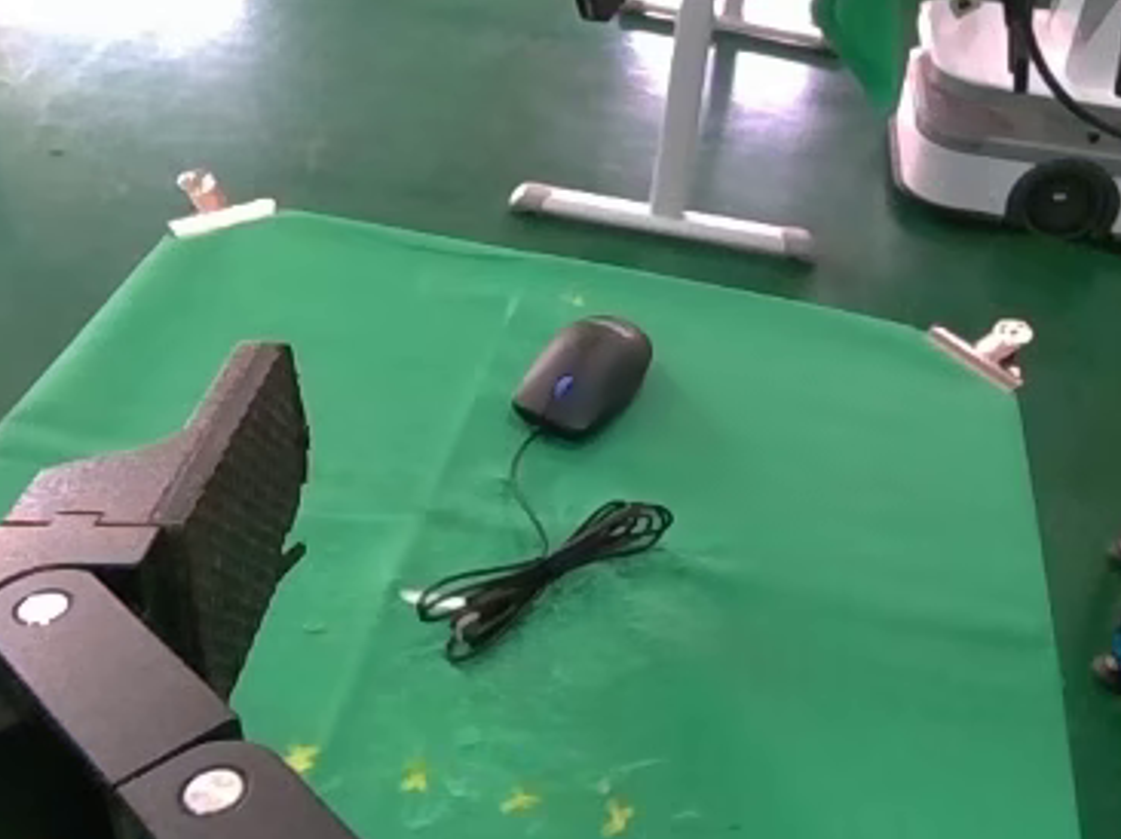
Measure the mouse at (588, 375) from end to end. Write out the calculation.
Physical span ≈ 9.2 cm
Edges: (534, 430), (636, 328)
Span in the image = √((636 − 534)² + (430 − 328)²) = 144 px
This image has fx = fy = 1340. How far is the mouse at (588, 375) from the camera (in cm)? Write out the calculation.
Depth = focal length × physical span ÷ span in the image = 1340 × 9.2 ÷ 144 = 85.6 cm
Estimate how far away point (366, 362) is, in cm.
83.2
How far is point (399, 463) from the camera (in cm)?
76.0
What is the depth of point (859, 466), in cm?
80.0
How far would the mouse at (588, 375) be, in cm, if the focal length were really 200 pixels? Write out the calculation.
Depth = focal length × physical span ÷ span in the image = 200 × 9.2 ÷ 144 = 12.8 cm
